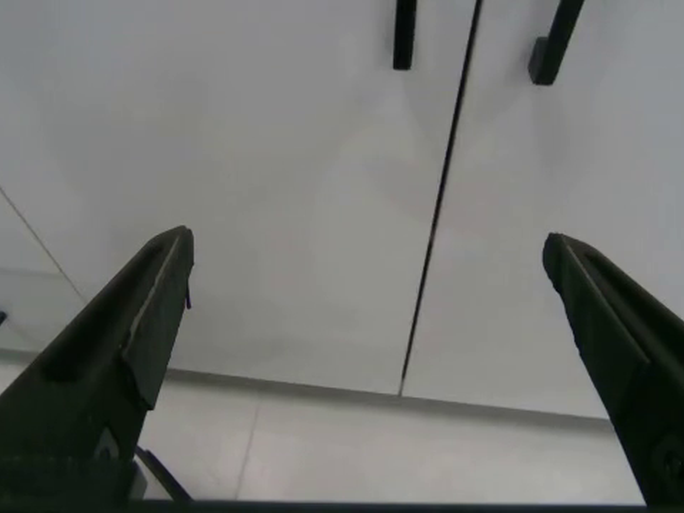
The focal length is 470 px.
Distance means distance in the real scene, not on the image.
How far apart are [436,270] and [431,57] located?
18.2 cm

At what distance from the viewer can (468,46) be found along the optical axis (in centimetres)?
25.9

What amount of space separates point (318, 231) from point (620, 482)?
1.699ft

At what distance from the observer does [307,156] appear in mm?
336

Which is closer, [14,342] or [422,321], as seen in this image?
[422,321]

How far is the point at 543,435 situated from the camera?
2.020 ft

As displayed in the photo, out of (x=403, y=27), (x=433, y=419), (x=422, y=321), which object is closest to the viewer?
(x=403, y=27)

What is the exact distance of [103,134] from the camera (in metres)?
0.35

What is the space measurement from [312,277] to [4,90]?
277mm

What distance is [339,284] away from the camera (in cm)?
43.1

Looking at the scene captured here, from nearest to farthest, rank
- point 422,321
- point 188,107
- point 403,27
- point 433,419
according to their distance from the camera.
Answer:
point 403,27 → point 188,107 → point 422,321 → point 433,419

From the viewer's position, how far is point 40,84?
32.1 centimetres

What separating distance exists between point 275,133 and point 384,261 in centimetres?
14.0

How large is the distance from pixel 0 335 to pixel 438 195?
65.5 cm

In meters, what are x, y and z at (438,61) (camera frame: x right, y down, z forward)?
(0.055, -0.111, 0.264)

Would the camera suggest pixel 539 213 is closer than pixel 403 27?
No

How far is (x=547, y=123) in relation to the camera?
11.10 inches

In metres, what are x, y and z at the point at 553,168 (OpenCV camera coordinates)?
(0.139, -0.057, 0.304)

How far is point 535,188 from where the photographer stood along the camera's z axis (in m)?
0.32

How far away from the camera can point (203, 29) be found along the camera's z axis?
280 millimetres

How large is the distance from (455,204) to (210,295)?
27.6 cm

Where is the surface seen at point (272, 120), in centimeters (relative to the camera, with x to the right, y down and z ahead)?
(-4.7, -9.4, 32.0)

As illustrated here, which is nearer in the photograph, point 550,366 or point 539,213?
point 539,213
